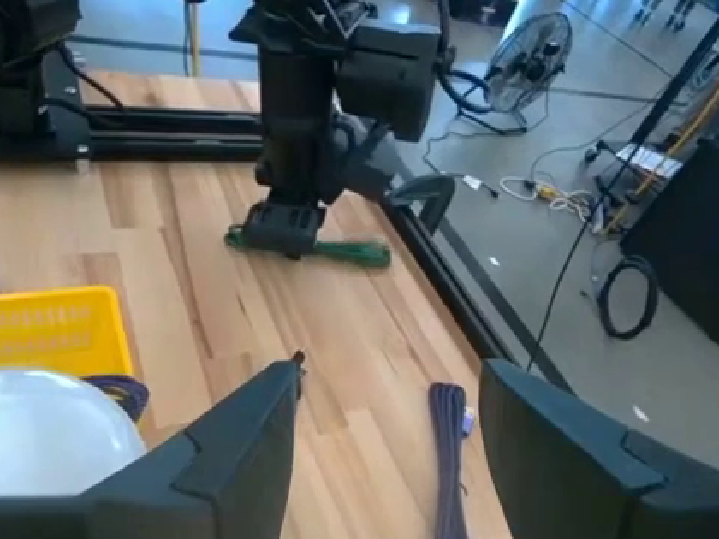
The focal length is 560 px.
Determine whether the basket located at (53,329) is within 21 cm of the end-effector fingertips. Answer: No.
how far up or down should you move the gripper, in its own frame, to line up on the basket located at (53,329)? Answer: 10.4 cm down.
